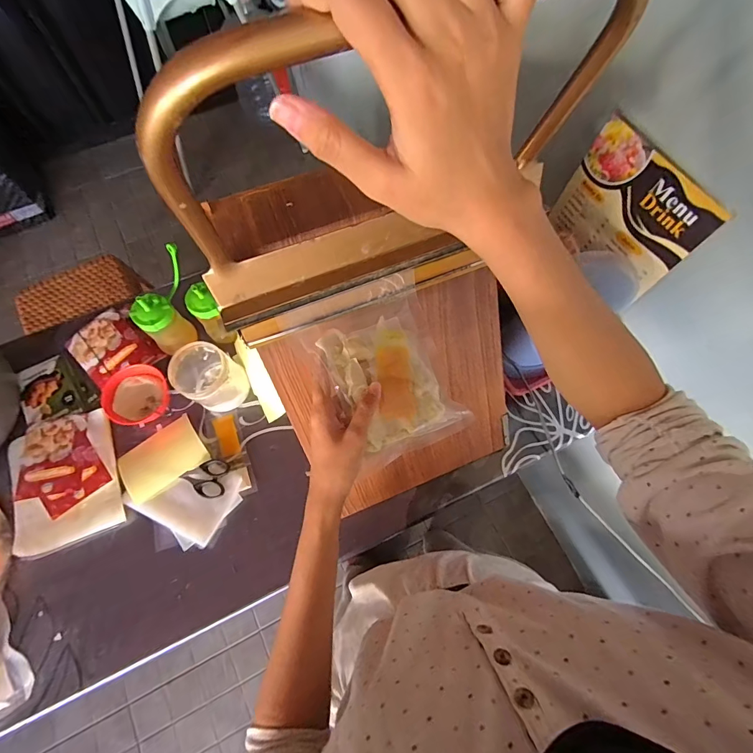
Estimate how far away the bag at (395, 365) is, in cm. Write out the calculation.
Edge pixels: (342, 294), (410, 451)
Actual span ~ 17.4 cm
Apparent span = sqrt((410 - 342)**2 + (451 - 294)**2) = 171 px
Focal length ~ 400 px
Depth = focal length * actual span / apparent span = 400 * 17.4 / 171 = 40.7 cm
